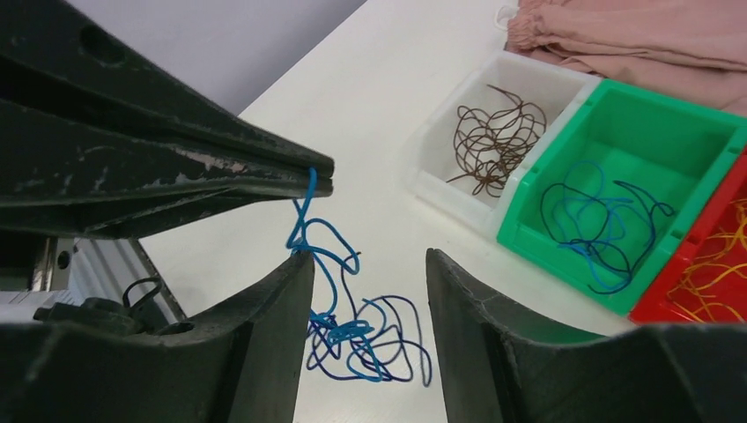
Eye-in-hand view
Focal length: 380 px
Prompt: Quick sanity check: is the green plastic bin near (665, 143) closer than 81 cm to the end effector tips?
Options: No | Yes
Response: Yes

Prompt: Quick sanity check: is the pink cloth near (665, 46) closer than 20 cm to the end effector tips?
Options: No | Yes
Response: No

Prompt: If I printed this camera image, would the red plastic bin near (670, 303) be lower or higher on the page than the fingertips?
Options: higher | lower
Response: lower

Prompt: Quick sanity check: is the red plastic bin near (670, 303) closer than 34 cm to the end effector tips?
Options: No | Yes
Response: Yes

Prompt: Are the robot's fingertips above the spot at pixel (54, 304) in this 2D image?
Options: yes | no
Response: yes

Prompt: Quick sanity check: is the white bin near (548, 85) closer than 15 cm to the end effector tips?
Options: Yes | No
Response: No

